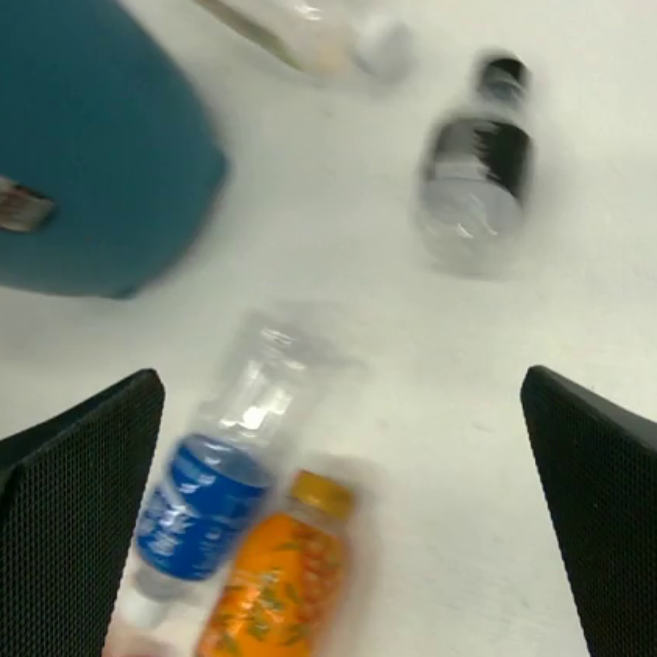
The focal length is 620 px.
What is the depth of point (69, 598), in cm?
10.0
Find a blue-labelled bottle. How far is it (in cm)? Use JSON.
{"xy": [211, 489], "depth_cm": 35.9}
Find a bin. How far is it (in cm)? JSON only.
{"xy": [7, 145], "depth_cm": 28.8}
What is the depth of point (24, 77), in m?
0.28
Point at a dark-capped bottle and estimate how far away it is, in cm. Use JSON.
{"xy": [476, 178], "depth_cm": 34.2}
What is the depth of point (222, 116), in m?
0.49
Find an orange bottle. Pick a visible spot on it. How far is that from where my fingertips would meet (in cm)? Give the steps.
Where the fingertips would meet: pixel (342, 369), depth ≈ 14.9 cm
Orange bottle: pixel (281, 582), depth ≈ 32.9 cm
Forward = object depth − fingertip depth = 32.9 − 14.9 = 18.0 cm
Right of the fingertips ≈ -3.4 cm
Down from the fingertips ≈ 13.7 cm
Distance = √(forward² + right² + down²) = √(18.0² + (-3.4)² + 13.7²) = 22.9 cm
